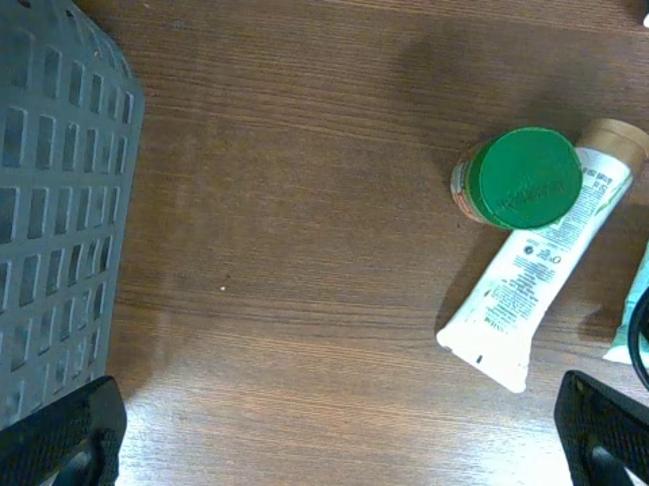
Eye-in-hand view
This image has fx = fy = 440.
Operator: Give the 3D distance separating pixel (461, 390) and pixel (617, 366). In centimeters, please. Roughly is fine.
Robot: Around 13cm, point to point.
Operator: Tell me how far into the scene pixel (249, 204) sits, measured from the camera. In centimeters, please. Roughly is fine.
Robot: Maybe 37cm.
Operator: What's the distance from my viewpoint to pixel (383, 120), in centimeters? Roughly is fine.
Robot: The camera is 36cm from pixel (383, 120).
Operator: Give me the range from the camera to pixel (461, 390). In centimeters, please. Roughly is fine.
Robot: Around 37cm.
Operator: How much distance separates the camera from pixel (357, 84), in centimeters? Roughly is fine.
Robot: Somewhere near 35cm.
